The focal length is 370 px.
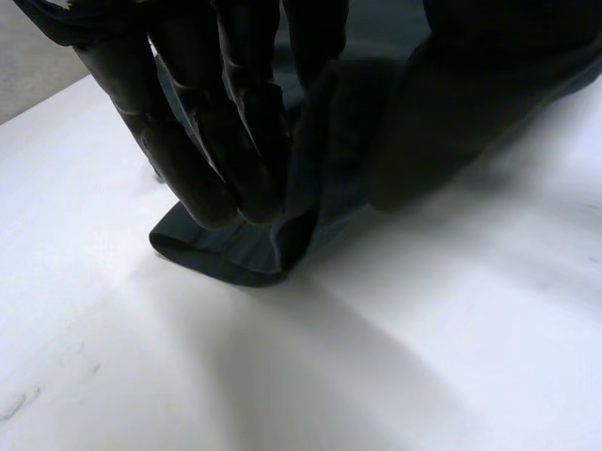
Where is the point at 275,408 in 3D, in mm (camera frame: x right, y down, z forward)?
(-13, 89, 182)

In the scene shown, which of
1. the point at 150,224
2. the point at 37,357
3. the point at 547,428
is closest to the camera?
the point at 547,428

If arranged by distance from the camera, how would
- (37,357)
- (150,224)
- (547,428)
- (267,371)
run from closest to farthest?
(547,428)
(267,371)
(37,357)
(150,224)

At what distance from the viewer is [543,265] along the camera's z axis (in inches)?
7.60

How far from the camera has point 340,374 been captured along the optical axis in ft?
0.605

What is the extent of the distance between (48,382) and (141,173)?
0.678 ft

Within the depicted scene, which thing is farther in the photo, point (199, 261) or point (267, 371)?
point (199, 261)

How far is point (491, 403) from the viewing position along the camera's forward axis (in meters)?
0.159

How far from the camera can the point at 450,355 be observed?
0.176 metres

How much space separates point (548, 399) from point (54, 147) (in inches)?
22.32

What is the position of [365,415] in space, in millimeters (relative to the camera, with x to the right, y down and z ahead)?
(29, 87, 169)

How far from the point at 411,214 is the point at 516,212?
0.198 ft

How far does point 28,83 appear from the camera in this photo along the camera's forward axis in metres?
0.612

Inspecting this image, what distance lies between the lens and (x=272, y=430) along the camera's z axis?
176 millimetres

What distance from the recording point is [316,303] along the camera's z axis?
0.701ft

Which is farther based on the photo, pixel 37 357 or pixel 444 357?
pixel 37 357

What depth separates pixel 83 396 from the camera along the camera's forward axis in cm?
21.5

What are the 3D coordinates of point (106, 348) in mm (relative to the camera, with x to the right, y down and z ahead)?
(-124, 76, 233)

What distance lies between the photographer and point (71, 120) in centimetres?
52.5

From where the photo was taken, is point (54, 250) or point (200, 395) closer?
point (200, 395)

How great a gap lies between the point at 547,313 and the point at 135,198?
0.325 m

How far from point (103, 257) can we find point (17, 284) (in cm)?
8.3

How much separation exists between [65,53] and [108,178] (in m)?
0.411
